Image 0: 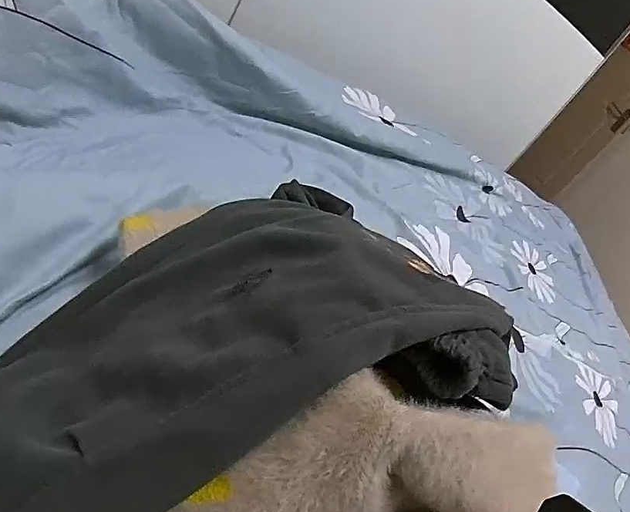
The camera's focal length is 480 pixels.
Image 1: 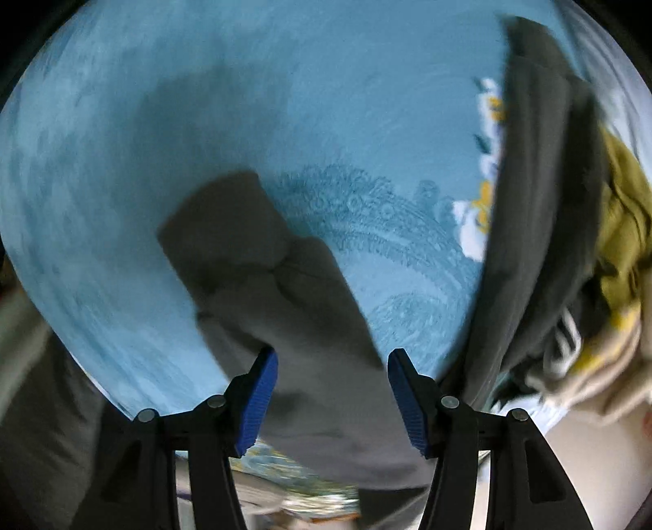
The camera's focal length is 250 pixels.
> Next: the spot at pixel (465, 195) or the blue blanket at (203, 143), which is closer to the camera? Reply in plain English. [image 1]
Between the spot at pixel (465, 195) and the blue blanket at (203, 143), the one closer to the camera is the blue blanket at (203, 143).
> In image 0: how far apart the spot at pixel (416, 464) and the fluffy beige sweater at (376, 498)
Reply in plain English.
Measured in 3D, the distance from the spot at pixel (416, 464) to the fluffy beige sweater at (376, 498) is 25 mm.
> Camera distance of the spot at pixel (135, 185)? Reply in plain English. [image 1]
Looking through the camera, the spot at pixel (135, 185) is about 131 mm away.
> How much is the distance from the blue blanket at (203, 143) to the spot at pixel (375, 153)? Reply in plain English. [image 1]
From the blue blanket at (203, 143) to the spot at pixel (375, 153) it is 117 mm.
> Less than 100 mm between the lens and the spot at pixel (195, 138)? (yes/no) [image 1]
No.
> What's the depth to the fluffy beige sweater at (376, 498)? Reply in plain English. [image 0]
Along the camera's viewing axis, the fluffy beige sweater at (376, 498) is 199 mm out.
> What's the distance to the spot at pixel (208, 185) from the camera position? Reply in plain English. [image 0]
Relative to the camera, the spot at pixel (208, 185) sits at a depth of 499 mm.
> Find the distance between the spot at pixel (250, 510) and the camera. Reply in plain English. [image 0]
Relative to the camera, the spot at pixel (250, 510) sits at a depth of 191 mm.
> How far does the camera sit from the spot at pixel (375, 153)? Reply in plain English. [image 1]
The distance between the lens and the spot at pixel (375, 153) is 153 mm.
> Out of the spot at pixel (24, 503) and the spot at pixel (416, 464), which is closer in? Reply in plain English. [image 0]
Weighing the spot at pixel (24, 503) against the spot at pixel (416, 464) for camera distance, the nearer is the spot at pixel (24, 503).
